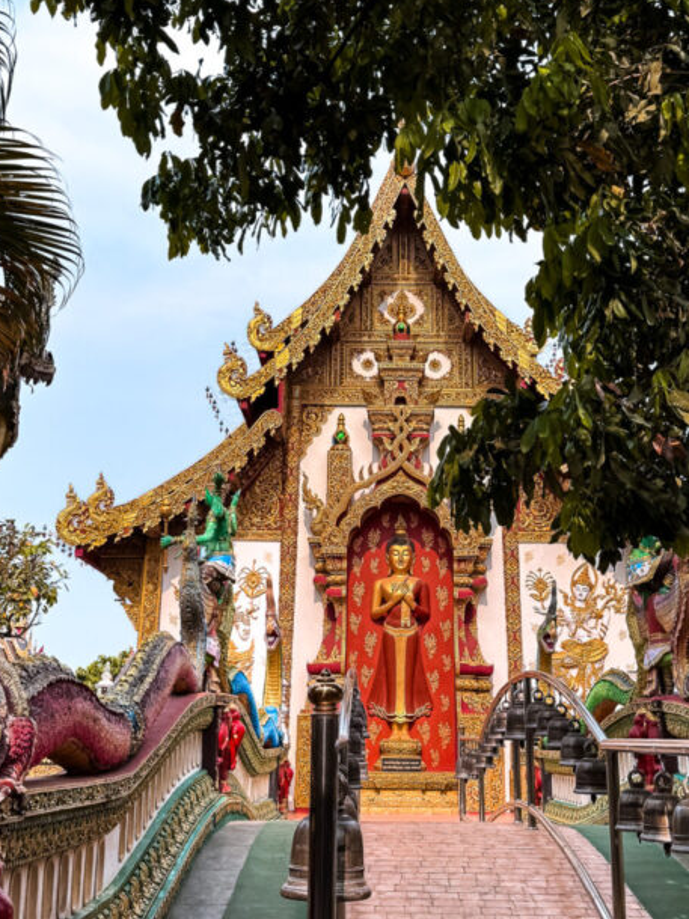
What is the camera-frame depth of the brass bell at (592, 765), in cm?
568.0
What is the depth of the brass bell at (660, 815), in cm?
464.1
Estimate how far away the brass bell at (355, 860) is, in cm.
399.4
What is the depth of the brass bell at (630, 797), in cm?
475.8
